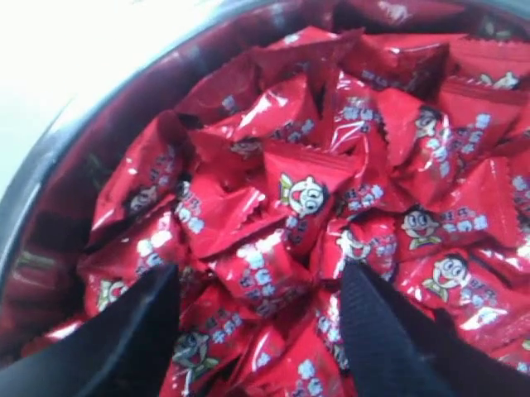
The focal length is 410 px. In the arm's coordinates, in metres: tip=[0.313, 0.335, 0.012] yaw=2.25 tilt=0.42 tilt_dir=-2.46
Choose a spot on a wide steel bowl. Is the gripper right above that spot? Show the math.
Wide steel bowl: pixel (46, 206)
Going straight down, the gripper lands at: (261, 290)
Gap right in the image ≈ -0.061 m
Gap up in the image ≈ 0.023 m
Image right, in the arm's axes = (cos(yaw), sin(yaw)) = (cos(2.25), sin(2.25)) = (-0.628, 0.778)
Image up, in the arm's axes = (-sin(yaw), cos(yaw)) = (-0.778, -0.628)
Move = gap right · image right + gap up · image up = -0.061 · (-0.628, 0.778) + 0.023 · (-0.778, -0.628) = (0.020, -0.062) m
Goal = tip + move = (0.313, 0.335) + (0.020, -0.062) = (0.333, 0.273) m
Length of the move = √(0.020² + (-0.062)²) = 0.065 m
Lined up (within 0.02 m)? 0.065 ≥ 0.02, so no
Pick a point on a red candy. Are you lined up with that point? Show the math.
Red candy: pixel (490, 314)
Going straight down, the gripper lands at: (261, 290)
Gap right in the image ≈ 0.073 m
Gap up in the image ≈ -0.009 m
Image right, in the arm's axes = (cos(yaw), sin(yaw)) = (cos(2.25), sin(2.25)) = (-0.628, 0.778)
Image up, in the arm's axes = (-sin(yaw), cos(yaw)) = (-0.778, -0.628)
Move = gap right · image right + gap up · image up = 0.073 · (-0.628, 0.778) + (-0.009) · (-0.778, -0.628) = (-0.039, 0.062) m
Goal = tip + move = (0.313, 0.335) + (-0.039, 0.062) = (0.274, 0.397) m
Length of the move = √((-0.039)² + 0.062²) = 0.073 m
Lined up (within 0.02 m)? 0.073 ≥ 0.02, so no
